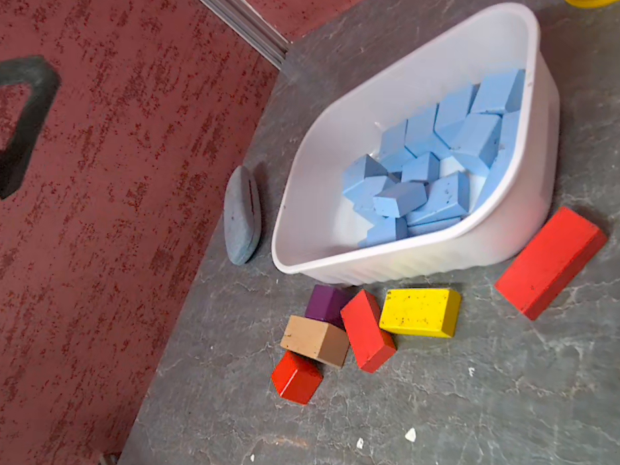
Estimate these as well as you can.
**As seen in the photo, which lies farther from the camera: the red block @ [567, 239] or the small blue block @ [399, 198]?**
The small blue block

**What's the grasp width for the red block @ [567, 239]?**
31 mm

